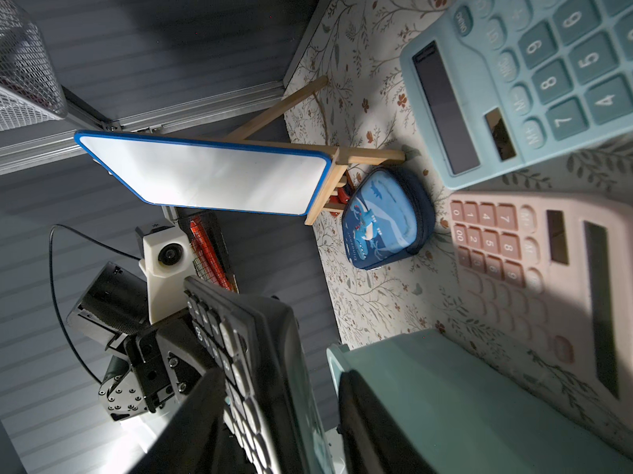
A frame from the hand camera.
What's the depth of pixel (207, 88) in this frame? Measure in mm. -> Roughly 586mm from the viewpoint.
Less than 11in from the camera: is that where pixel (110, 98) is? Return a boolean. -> false
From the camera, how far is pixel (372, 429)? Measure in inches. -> Somewhere near 2.7in.
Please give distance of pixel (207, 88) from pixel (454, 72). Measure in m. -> The distance is about 0.559m.
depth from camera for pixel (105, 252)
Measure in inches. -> The depth is 24.7in.
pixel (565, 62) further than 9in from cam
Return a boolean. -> false
